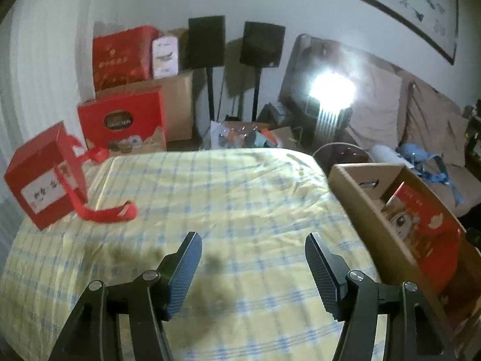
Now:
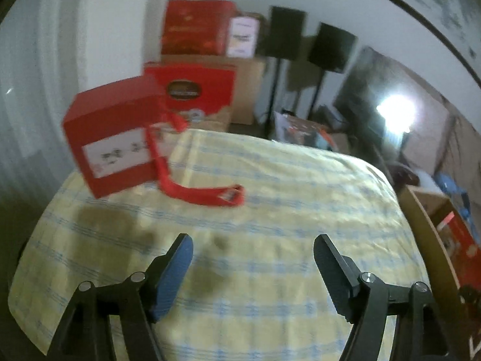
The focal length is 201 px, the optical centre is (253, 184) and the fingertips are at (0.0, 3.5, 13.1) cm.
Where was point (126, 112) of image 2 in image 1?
[39, 159]
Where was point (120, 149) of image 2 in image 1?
[44, 188]
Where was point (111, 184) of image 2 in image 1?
[46, 217]
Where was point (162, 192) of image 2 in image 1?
[80, 217]
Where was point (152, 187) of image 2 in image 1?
[75, 215]
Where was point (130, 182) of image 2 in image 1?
[58, 213]
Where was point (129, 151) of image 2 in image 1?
[50, 188]
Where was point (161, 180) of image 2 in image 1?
[76, 208]
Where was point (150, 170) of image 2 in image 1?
[69, 201]
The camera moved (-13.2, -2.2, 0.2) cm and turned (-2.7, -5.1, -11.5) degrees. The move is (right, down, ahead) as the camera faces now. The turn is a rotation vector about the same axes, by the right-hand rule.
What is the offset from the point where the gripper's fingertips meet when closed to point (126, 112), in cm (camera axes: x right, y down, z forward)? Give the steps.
Same point in image 1: (39, 159)
Lens distortion: too large to triangulate
Depth by eye ≈ 17.3 cm
Right of the camera ≈ -13.5 cm
Down from the camera ≈ -7.7 cm
From the fingertips = (right, down, depth) − fingertips = (-13.5, -7.7, 17.3) − (0.0, 3.5, 13.1) = (-13.5, -11.2, 4.2) cm
Between the fingers? no
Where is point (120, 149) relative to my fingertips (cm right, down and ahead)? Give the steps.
Same point in image 1: (44, 188)
Lens distortion: too large to triangulate
Depth by eye ≈ 19.5 cm
Right of the camera ≈ -15.6 cm
Down from the camera ≈ -4.1 cm
From the fingertips = (right, down, depth) − fingertips = (-15.6, -4.1, 19.5) − (0.0, 3.5, 13.1) = (-15.6, -7.6, 6.4) cm
Between the fingers? no
